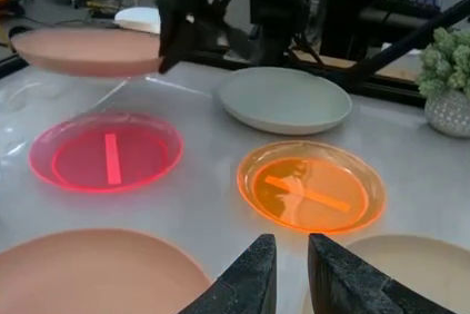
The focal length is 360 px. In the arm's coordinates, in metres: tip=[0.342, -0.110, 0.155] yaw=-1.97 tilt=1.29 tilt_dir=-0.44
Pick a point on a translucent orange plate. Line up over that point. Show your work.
Translucent orange plate: at (307, 184)
Going straight down, the gripper lands: below the picture
Error right in the picture ≈ 0.062 m
Error up in the picture ≈ 0.247 m
Picture right, in the arm's axes = (cos(yaw), sin(yaw)) = (cos(-1.97), sin(-1.97)) = (-0.389, -0.921)
Picture up, in the arm's axes = (-sin(yaw), cos(yaw)) = (0.921, -0.389)
Move = error right × picture right + error up × picture up = 0.062 × (-0.389, -0.921) + 0.247 × (0.921, -0.389) = (0.203, -0.153) m
Goal = tip + move = (0.342, -0.110) + (0.203, -0.153) = (0.545, -0.263) m
Length of the move = √(0.203² + (-0.153)²) = 0.254 m
Already lined up (within 0.02 m)? 0.254 ≥ 0.02, so no
